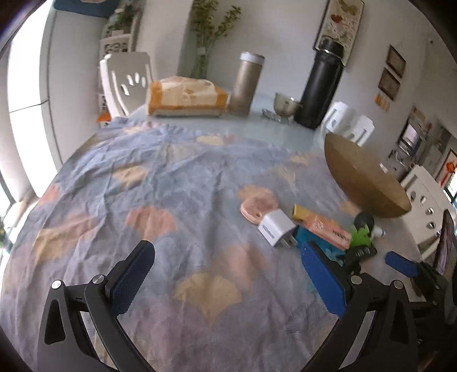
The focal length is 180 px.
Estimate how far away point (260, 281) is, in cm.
14.7
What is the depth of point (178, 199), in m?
0.20
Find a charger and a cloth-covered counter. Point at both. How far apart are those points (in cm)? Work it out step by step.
Charger: at (276, 227), depth ≈ 17.1 cm
Cloth-covered counter: at (177, 183), depth ≈ 21.6 cm
Offset in the image plane ≈ 12.2 cm
Depth offset = 21.6 - 17.1 = 4.5 cm
Straight-line distance = sqrt(offset in the image plane^2 + depth offset^2) = sqrt(12.2^2 + 4.5^2) = 13.0 cm
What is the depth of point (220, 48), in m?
0.72
